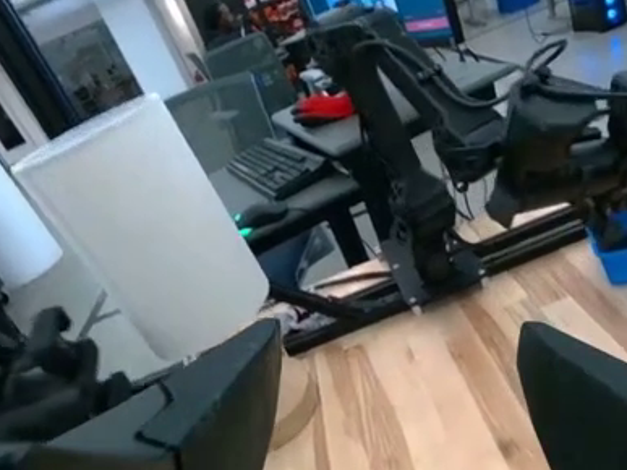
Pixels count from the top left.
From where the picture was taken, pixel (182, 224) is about 21 in away.
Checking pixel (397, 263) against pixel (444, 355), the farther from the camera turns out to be pixel (397, 263).
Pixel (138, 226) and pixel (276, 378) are 17 in apart.
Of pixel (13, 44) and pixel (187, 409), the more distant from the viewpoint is pixel (13, 44).
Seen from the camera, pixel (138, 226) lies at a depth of 20 in.
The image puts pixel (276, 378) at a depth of 4 in.
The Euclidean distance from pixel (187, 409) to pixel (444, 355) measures 25 in.
